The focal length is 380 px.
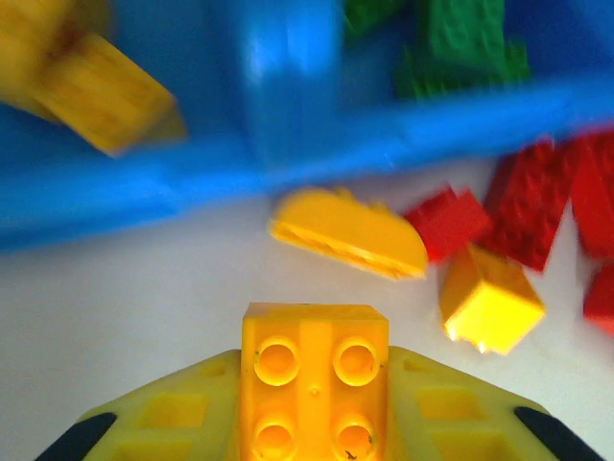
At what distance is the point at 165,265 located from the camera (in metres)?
0.16

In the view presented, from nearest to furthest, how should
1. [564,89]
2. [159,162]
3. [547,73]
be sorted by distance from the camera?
1. [159,162]
2. [564,89]
3. [547,73]

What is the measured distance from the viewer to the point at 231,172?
0.12 metres

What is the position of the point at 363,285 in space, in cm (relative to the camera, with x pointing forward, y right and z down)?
(17.7, 2.6, 2.6)

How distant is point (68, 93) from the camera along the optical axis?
0.13 metres

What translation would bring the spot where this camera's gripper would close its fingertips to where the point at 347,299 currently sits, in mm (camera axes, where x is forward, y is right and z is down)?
(81, 17, -3)

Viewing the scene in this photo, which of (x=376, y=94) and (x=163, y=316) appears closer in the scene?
(x=163, y=316)

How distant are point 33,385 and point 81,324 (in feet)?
0.09

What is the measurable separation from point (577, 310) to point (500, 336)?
6.2cm

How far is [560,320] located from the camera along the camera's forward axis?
19.0 centimetres

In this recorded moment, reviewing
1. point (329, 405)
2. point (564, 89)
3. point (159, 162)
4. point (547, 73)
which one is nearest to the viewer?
point (329, 405)

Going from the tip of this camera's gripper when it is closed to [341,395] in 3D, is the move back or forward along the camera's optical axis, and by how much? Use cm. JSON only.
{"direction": "back", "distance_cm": 2.0}

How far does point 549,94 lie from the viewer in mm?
143

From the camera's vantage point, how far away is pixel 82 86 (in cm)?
12.9

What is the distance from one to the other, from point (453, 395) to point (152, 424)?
0.174ft

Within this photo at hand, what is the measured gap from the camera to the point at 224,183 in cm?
12.2

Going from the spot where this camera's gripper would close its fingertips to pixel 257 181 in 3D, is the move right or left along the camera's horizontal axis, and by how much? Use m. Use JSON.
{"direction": "left", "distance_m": 0.018}

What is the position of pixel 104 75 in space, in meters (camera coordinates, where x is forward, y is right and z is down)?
(0.131, -0.071, -0.054)

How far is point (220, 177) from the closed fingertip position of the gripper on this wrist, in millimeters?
64

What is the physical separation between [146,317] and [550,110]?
0.18 meters

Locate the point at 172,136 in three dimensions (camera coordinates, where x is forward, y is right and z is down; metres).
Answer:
(0.150, -0.054, -0.037)

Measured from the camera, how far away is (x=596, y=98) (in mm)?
147

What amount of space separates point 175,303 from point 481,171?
163mm

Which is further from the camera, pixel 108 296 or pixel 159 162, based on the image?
pixel 108 296

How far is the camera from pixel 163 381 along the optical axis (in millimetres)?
75

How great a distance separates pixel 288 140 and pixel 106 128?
2.54 inches

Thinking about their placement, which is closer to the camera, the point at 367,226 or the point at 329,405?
the point at 329,405
